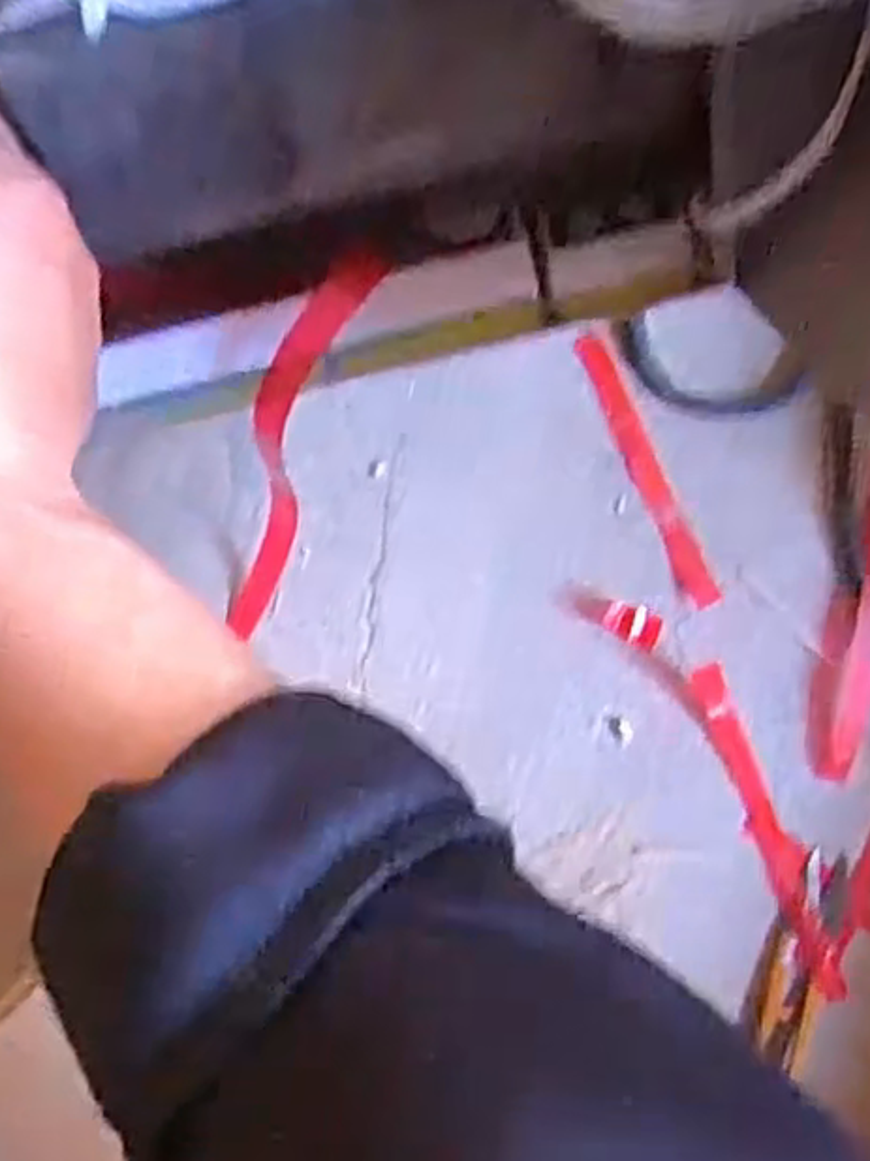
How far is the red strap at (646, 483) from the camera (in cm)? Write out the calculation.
Edge pixels: (587, 331), (706, 607)
Real size ≈ 11.5 cm
Size in pixels = √((706 - 587)² + (607 - 331)²) = 301 px
Focal length ≈ 1230 px
Depth = focal length × real size / size in pixels = 1230 × 11.5 / 301 = 47.0 cm
